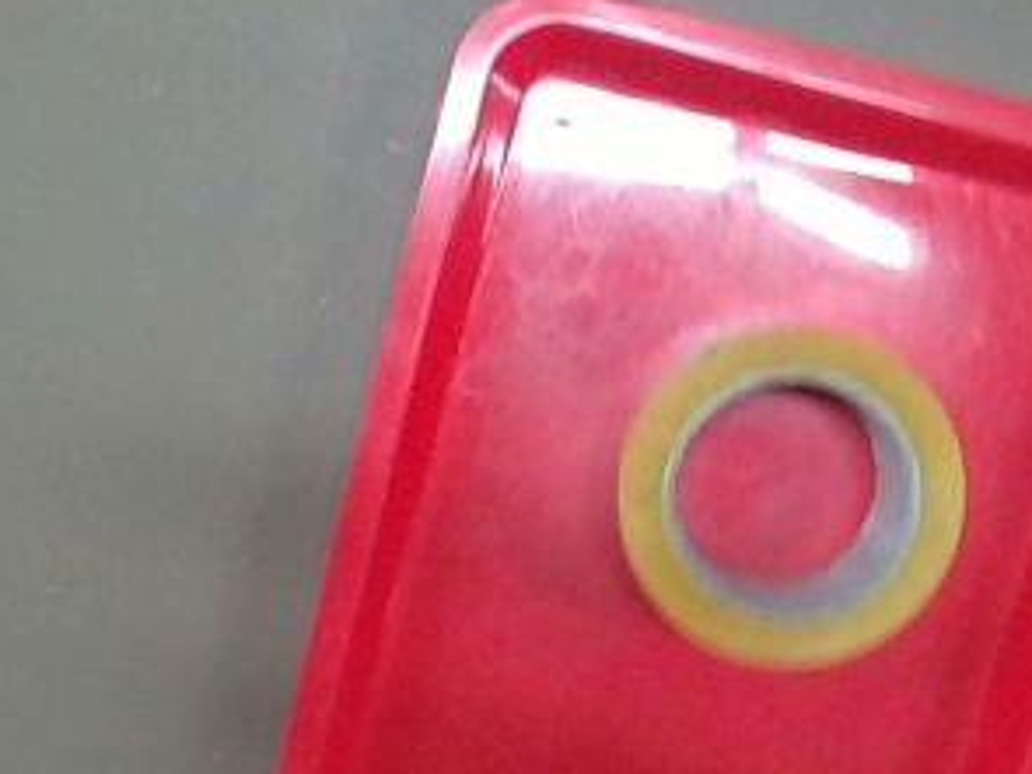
Q1. Please check if the tape at (816,621)'s width goes beyond 90 mm. (Y/N)
A1. Y

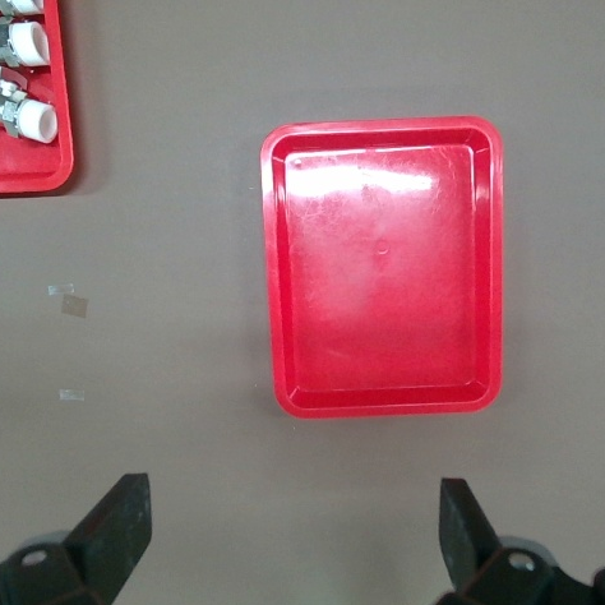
Q2. Please check if the red tray at (384,209)'s width goes beyond 200 mm. (Y/N)
A2. Y

